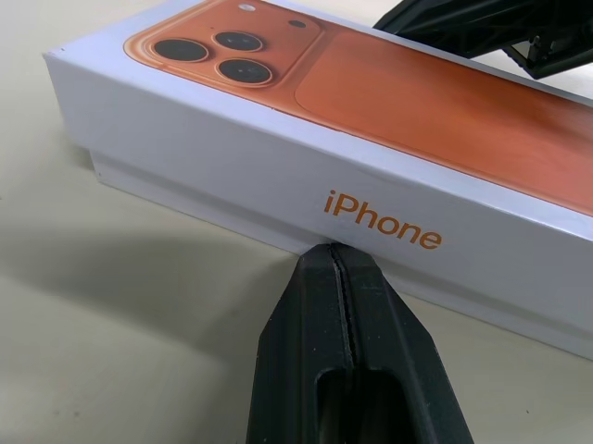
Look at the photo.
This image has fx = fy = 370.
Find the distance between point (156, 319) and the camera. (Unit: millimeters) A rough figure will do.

90 millimeters

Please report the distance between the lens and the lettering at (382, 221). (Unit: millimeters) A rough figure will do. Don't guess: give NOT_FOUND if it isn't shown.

83 millimeters

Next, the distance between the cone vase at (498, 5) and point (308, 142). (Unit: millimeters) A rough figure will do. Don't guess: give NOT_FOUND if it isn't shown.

NOT_FOUND

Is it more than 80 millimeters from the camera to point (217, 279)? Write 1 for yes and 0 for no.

1

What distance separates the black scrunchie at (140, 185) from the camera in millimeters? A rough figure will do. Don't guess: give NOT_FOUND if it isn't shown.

NOT_FOUND

